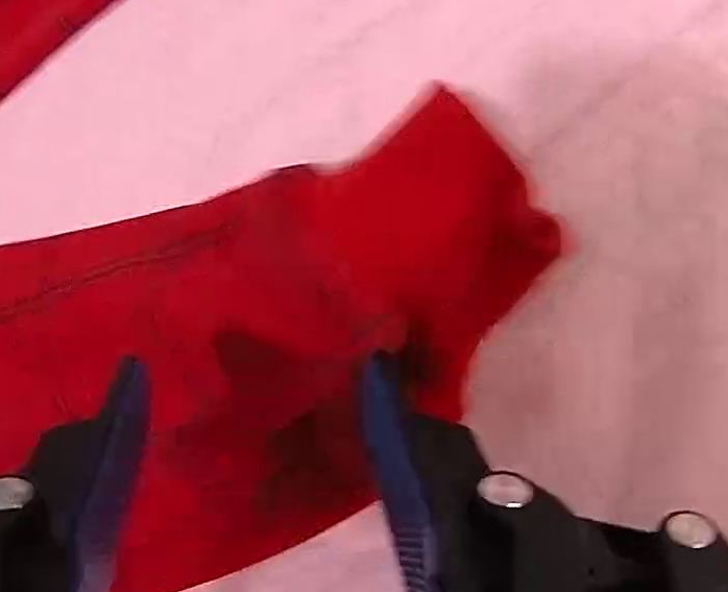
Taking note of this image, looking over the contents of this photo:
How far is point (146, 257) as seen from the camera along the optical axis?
0.183 m

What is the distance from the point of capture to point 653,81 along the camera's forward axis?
0.520 feet

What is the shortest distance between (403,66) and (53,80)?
0.150m

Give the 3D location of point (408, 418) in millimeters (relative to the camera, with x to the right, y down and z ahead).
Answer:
(7, 19, 101)

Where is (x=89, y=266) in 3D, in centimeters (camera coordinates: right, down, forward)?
(-8.7, -0.8, 19.1)

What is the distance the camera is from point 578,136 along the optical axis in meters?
0.161

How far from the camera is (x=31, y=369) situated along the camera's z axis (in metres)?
0.185

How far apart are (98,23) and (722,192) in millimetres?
240

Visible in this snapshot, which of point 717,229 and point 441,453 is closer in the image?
point 441,453

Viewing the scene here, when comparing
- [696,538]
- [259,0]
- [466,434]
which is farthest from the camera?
[259,0]

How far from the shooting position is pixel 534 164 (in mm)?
162

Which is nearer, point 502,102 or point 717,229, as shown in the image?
point 717,229

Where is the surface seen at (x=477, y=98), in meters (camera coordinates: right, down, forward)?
(0.033, -0.054, 0.173)

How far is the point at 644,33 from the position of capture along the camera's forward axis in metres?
0.164

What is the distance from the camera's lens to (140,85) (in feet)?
0.705

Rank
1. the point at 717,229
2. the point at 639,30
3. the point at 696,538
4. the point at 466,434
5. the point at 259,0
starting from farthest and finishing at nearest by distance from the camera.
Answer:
the point at 259,0, the point at 639,30, the point at 717,229, the point at 466,434, the point at 696,538

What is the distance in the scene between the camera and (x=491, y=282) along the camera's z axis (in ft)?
0.449

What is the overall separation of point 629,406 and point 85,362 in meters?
0.148

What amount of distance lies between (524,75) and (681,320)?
0.081m

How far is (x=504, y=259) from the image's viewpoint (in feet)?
0.444

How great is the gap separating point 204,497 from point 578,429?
0.091 metres

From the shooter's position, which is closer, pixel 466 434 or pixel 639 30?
pixel 466 434

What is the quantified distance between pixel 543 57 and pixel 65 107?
179 mm
